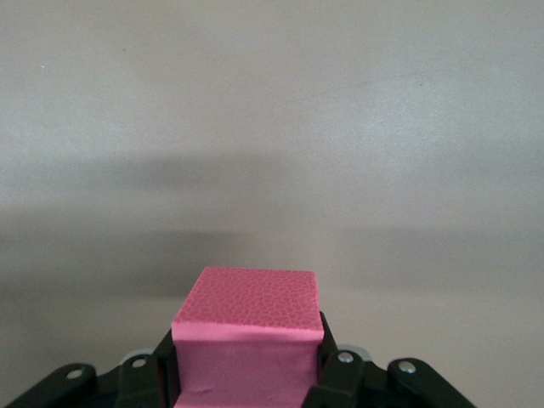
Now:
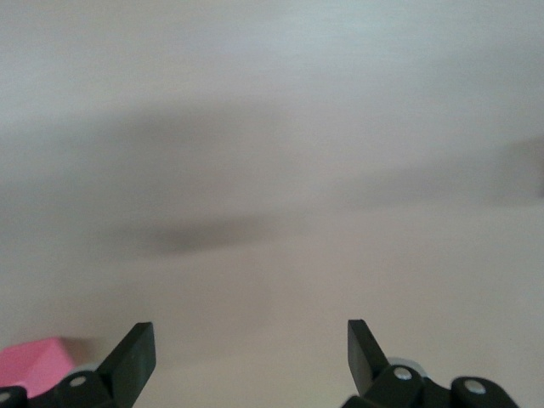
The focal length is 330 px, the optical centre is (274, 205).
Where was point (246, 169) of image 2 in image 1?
[378, 313]
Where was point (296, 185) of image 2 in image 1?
[420, 333]
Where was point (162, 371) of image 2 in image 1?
out of view
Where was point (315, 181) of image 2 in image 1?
[439, 332]
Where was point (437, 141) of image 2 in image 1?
out of view
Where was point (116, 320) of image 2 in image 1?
out of view
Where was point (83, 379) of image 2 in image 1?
on the gripper
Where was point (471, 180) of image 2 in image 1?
out of view
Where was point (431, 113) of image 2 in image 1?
out of view
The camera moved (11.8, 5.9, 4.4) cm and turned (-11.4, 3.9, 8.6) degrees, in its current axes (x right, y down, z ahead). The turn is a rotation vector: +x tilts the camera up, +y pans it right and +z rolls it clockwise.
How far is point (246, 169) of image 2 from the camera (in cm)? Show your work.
In image 1: (378, 313)
Lens distortion: small
Without the rotation = (378, 313) rotated by (11.4, -3.9, -8.6) degrees = (360, 229)
Disparity in x = 360 − 246 = 114 px
Pixels from centre = 360 − 274 = 86 px
Depth = (focal length × move right − pixels from centre × move ahead) / disparity = (330 × 11.8 − 86 × 4.4) / 114 = (3894 − 378.4) / 114 = 3515.6 / 114 = 30.8 cm
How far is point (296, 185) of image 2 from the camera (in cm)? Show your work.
In image 1: (420, 333)
Lens distortion: small
Without the rotation = (420, 333) rotated by (11.4, -3.9, -8.6) degrees = (399, 240)
Disparity in x = 399 − 296 = 103 px
Pixels from centre = 399 − 274 = 125 px
Depth = (focal length × move right − pixels from centre × move ahead) / disparity = (330 × 11.8 − 125 × 4.4) / 103 = (3894 − 550) / 103 = 3344 / 103 = 32.5 cm
